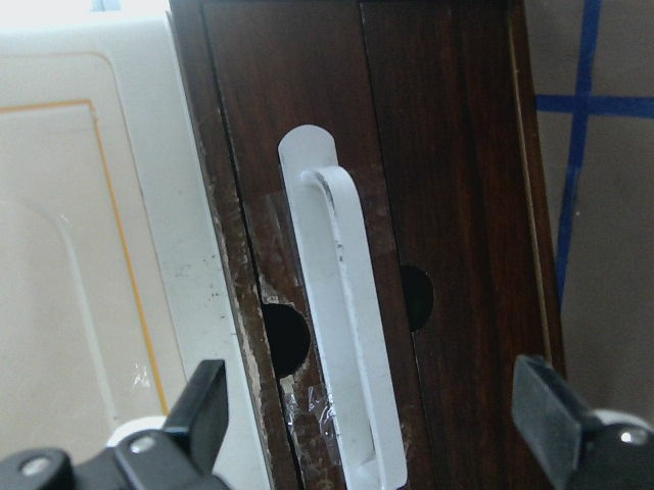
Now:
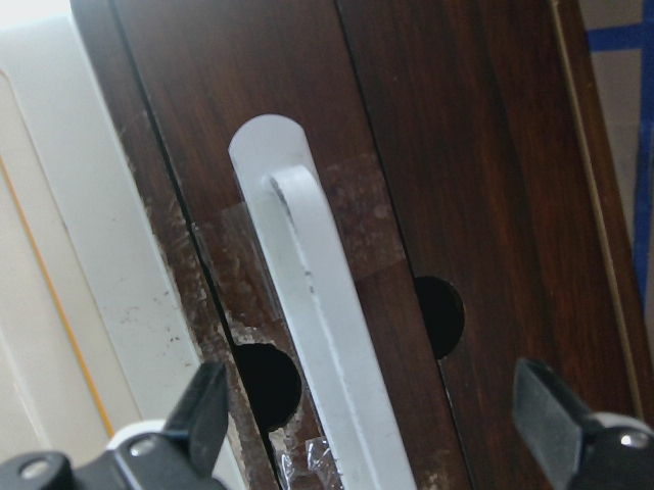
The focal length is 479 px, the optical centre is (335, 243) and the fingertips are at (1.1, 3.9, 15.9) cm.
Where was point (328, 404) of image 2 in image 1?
[330, 357]
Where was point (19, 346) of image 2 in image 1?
[92, 288]
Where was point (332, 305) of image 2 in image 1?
[354, 272]
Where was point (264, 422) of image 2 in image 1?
[278, 368]
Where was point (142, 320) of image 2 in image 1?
[192, 276]
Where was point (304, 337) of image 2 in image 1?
[318, 301]
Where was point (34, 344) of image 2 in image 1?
[104, 289]
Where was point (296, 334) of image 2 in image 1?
[313, 298]
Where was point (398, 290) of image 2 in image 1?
[388, 273]
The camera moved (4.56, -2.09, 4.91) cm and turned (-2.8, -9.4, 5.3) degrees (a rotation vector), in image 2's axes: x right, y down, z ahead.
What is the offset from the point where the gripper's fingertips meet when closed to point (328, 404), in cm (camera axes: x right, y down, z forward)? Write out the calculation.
Match in image 1: (330, 357)
Lens distortion: small
With the camera's turn undone = (330, 357) rotated by (2.8, 9.4, -5.3) degrees = (418, 330)
Shift in x = 418 − 328 = 90 px
Pixels from centre = 418 − 335 = 83 px
Depth = (focal length × move right − pixels from centre × move ahead) / shift = (479 × 4.56 − 83 × 4.91) / 90 = (2184.24 − 407.53) / 90 = 1776.71 / 90 = 19.7 cm
Right of the camera = (x − centre x) × depth / focal length = (328 − 335) × 19.7 / 479 = -0.3 cm
Down from the camera = (y − centre y) × depth / focal length = (404 − 243) × 19.7 / 479 = 6.6 cm
Offset = (right, down, depth) − fingertips = (-0.3, 6.6, 19.7) − (1.1, 3.9, 15.9) = (-1.4, 2.7, 3.8) cm
Would closing now pinch that exact spot? no
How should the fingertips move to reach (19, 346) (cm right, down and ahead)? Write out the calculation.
Match in image 1: (92, 288)
Lens distortion: small
With the camera's turn undone = (92, 288) rotated by (2.8, 9.4, -5.3) degrees = (188, 280)
Shift in x = 188 − 19 = 169 px
Pixels from centre = 188 − 335 = -147 px
Depth = (focal length × move right − pixels from centre × move ahead) / shift = (479 × 4.56 − (-147) × 4.91) / 169 = (2184.24 − (-721.77)) / 169 = 2906.01 / 169 = 17.2 cm
Right of the camera = (x − centre x) × depth / focal length = (19 − 335) × 17.2 / 479 = -11.3 cm
Down from the camera = (y − centre y) × depth / focal length = (346 − 243) × 17.2 / 479 = 3.7 cm
Offset = (right, down, depth) − fingertips = (-11.3, 3.7, 17.2) − (1.1, 3.9, 15.9) = (-12.4, -0.2, 1.3) cm
Would closing now pinch that exact spot? no
